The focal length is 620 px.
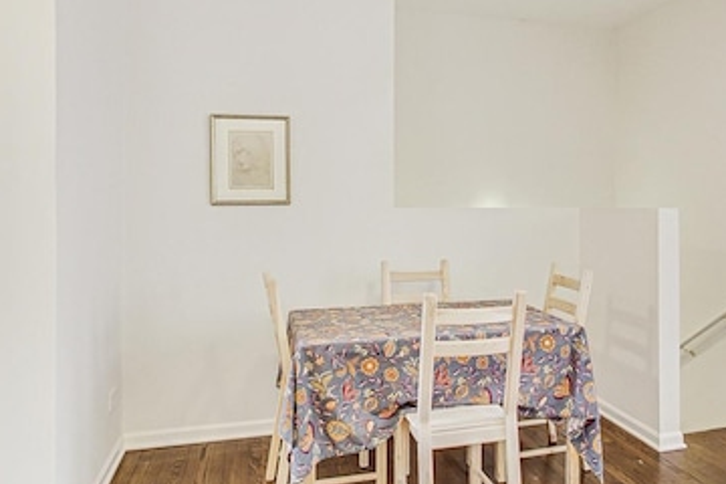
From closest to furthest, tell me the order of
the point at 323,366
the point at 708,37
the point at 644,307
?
the point at 323,366 → the point at 644,307 → the point at 708,37

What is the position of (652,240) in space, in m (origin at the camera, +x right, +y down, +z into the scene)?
(1.51, 0.00, 3.05)

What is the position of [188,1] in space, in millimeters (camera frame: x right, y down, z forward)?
(-919, -1297, 3387)

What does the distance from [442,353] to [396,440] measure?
0.70 m

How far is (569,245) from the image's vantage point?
3837mm

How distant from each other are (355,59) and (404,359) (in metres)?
1.91

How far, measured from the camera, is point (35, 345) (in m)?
2.25

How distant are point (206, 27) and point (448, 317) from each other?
87.8 inches

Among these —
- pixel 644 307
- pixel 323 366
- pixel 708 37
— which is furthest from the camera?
pixel 708 37

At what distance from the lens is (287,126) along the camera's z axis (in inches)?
137

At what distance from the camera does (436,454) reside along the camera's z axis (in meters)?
3.25

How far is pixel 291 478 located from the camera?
7.53ft

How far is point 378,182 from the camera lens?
360 cm

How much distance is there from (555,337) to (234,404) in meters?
1.90

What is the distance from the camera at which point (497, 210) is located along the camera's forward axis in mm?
3761

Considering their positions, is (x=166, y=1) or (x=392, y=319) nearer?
(x=392, y=319)

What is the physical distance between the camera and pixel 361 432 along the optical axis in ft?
7.86

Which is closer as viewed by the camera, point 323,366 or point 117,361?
point 323,366

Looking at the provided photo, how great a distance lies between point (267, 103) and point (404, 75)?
1.66 meters

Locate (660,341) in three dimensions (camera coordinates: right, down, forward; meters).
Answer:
(1.55, 0.52, 3.06)

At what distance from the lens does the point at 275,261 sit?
11.5 feet

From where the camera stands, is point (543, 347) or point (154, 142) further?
point (154, 142)

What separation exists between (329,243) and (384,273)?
1.37ft
